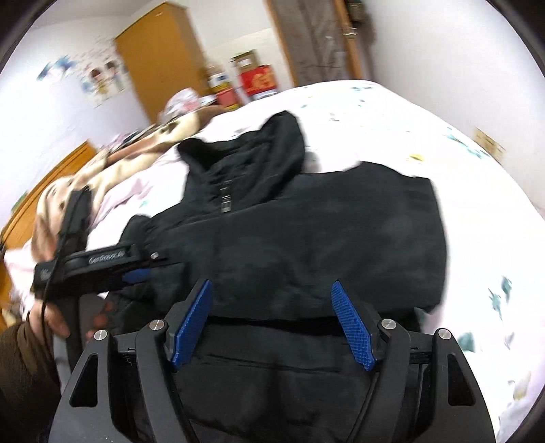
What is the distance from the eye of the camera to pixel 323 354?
0.147 meters

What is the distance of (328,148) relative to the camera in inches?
15.98

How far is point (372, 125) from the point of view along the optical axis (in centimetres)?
39.6

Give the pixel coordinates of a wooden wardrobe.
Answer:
(159, 57)

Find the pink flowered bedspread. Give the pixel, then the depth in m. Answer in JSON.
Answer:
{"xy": [391, 129], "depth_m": 0.353}

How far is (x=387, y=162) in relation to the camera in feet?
0.979

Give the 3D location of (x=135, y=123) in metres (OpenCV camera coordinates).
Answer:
(-1.519, -1.181, 1.762)

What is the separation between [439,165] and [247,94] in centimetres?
248.7

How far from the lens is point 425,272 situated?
0.487 feet

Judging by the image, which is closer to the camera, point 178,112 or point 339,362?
point 339,362

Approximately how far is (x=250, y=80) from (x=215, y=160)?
2.239m

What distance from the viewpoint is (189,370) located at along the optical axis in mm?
167

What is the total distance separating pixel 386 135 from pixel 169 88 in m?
2.359

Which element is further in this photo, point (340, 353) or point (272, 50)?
point (272, 50)

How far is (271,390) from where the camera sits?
135 mm

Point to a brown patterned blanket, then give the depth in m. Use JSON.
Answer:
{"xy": [136, 159], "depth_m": 0.771}

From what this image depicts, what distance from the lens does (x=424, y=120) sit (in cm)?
32.6

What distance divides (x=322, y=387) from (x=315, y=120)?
61.6cm

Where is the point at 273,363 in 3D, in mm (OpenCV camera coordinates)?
(2, 117, 155)

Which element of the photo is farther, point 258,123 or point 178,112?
point 178,112
